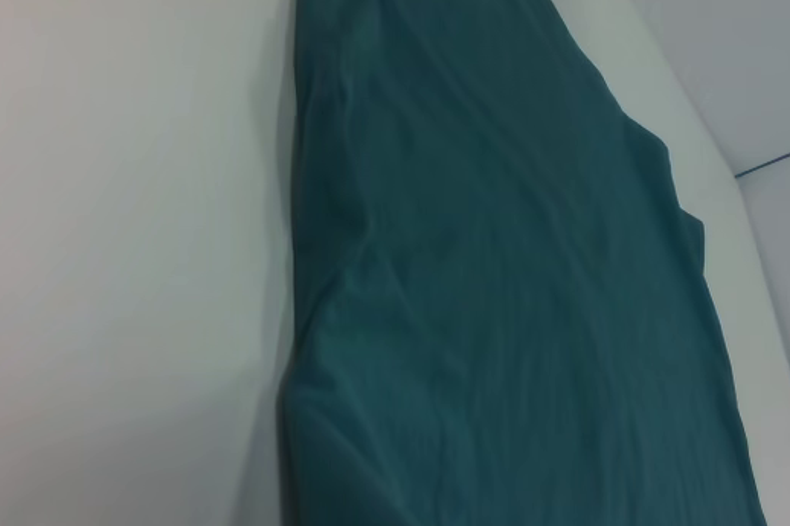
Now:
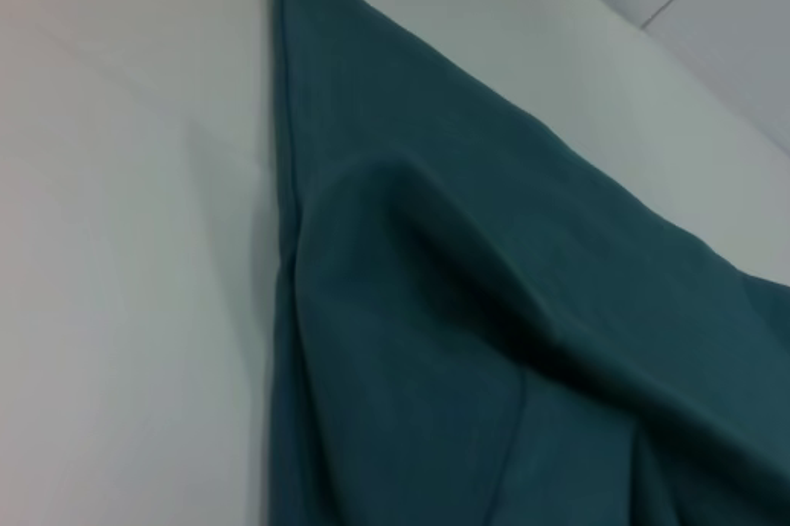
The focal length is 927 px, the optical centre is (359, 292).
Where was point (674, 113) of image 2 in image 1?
[621, 53]
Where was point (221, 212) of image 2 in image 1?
[278, 25]
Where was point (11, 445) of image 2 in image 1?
[133, 157]
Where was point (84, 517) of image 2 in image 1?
[176, 225]
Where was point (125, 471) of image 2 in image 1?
[203, 203]
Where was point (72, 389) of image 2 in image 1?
[172, 129]
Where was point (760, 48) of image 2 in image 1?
[707, 15]
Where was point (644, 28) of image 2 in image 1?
out of view
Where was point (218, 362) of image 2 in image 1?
[267, 144]
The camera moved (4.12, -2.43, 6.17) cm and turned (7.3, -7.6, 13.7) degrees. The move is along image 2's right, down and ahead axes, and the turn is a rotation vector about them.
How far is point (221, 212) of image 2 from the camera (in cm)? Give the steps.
In image 1: (278, 25)
Lens distortion: small
With the camera's turn undone = (278, 25) rotated by (-7.3, 7.6, -13.7) degrees = (356, 161)
Parallax in x = 356 − 221 = 135 px
Pixels from centre = 356 − 359 = -3 px
Depth = (focal length × move right − pixels from centre × move ahead) / parallax = (927 × 4.12 − (-3) × 6.17) / 135 = (3819.24 − (-18.51)) / 135 = 3837.75 / 135 = 28.4 cm
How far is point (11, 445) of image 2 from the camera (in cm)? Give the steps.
In image 1: (133, 157)
Lens distortion: small
With the camera's turn undone = (133, 157) rotated by (-7.3, 7.6, -13.7) degrees = (249, 318)
Parallax in x = 249 − 11 = 238 px
Pixels from centre = 249 − 359 = -110 px
Depth = (focal length × move right − pixels from centre × move ahead) / parallax = (927 × 4.12 − (-110) × 6.17) / 238 = (3819.24 − (-678.7)) / 238 = 4497.94 / 238 = 18.9 cm
